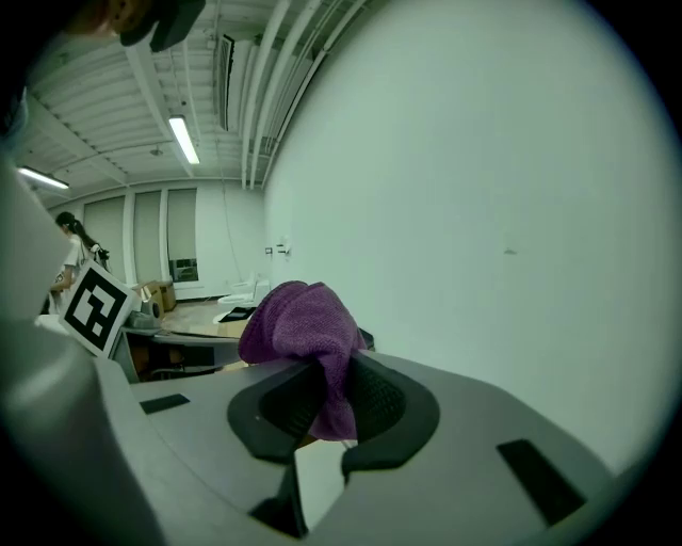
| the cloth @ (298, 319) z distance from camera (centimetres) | 9.5 |
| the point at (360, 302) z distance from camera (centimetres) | 68.5 |
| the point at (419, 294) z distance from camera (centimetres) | 44.3 |
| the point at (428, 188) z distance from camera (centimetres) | 38.6 |
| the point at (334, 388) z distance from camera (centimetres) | 8.6 |
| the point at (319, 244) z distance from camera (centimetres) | 99.4 |
